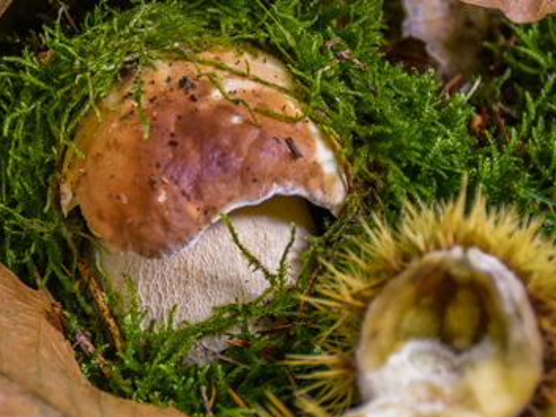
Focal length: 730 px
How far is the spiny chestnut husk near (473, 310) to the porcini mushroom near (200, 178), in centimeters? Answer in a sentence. Going straight from the spiny chestnut husk near (473, 310) to the porcini mushroom near (200, 178) covers 7.2 centimeters.
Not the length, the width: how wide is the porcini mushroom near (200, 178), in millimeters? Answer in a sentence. The porcini mushroom near (200, 178) measures 64 millimeters across.
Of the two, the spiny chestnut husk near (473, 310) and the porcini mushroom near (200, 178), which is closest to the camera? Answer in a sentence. From the camera's viewpoint, the closer of the spiny chestnut husk near (473, 310) and the porcini mushroom near (200, 178) is the spiny chestnut husk.
